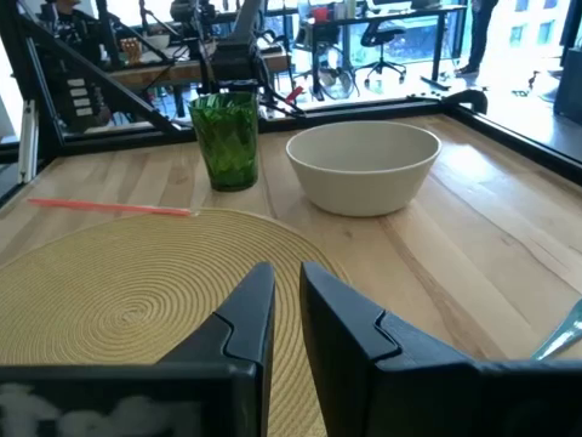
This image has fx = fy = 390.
Input: distance from camera to pixel (315,33)?
Output: 360.4 cm.
Input: Which of the two, pixel (80,154) or pixel (386,182), is further from the camera?
Output: Pixel (80,154).
Input: Is pixel (41,183) in front of pixel (489,72), as seen from the camera? (Y/N)
Output: Y.
Input: Checking: how far is pixel (80,154) from pixel (386,182)?
Output: 56.6 cm.
Input: Please tell me whether pixel (300,202) or pixel (237,351) is farther from the camera.
Output: Pixel (300,202).
Input: Taking depth into account, what's the distance between pixel (41,183) and pixel (489,72)?
Output: 432.2 cm.
